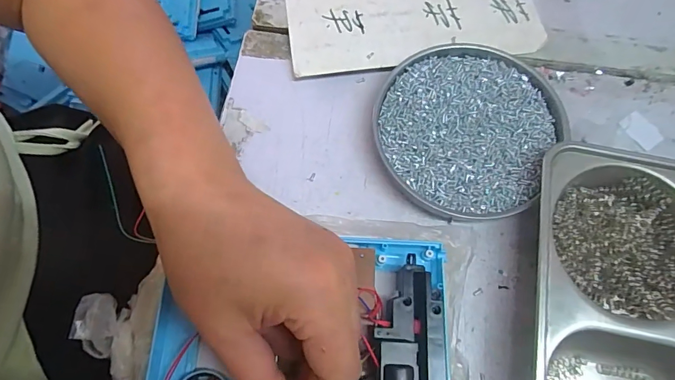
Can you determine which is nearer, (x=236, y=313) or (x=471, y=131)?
(x=236, y=313)

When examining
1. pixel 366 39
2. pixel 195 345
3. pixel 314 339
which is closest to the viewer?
pixel 314 339

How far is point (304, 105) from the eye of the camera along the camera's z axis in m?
0.33

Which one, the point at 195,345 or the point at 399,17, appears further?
the point at 399,17

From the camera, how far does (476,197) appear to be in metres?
0.28

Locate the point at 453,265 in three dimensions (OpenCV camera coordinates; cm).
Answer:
(7.1, 4.6, 25.2)

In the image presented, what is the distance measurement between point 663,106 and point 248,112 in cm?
32.9

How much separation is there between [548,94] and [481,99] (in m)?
0.05

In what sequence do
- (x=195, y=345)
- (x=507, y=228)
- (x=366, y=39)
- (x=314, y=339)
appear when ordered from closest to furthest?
(x=314, y=339) → (x=195, y=345) → (x=507, y=228) → (x=366, y=39)

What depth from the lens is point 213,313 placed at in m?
0.17

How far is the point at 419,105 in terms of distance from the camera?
31.0 cm

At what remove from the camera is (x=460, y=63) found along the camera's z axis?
12.59 inches

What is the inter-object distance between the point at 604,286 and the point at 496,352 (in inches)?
3.13

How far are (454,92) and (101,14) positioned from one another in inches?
9.36

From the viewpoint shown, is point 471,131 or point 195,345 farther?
point 471,131

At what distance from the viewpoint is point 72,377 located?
0.31 m

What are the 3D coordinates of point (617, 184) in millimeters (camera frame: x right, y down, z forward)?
(190, -4, 280)

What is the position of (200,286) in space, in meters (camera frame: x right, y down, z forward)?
(-0.058, 0.041, 0.173)

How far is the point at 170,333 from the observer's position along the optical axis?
0.23 m

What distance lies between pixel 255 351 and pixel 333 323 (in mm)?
39

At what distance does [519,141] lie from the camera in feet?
0.98

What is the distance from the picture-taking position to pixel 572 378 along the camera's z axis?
25.6 cm

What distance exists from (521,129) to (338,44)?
0.514ft
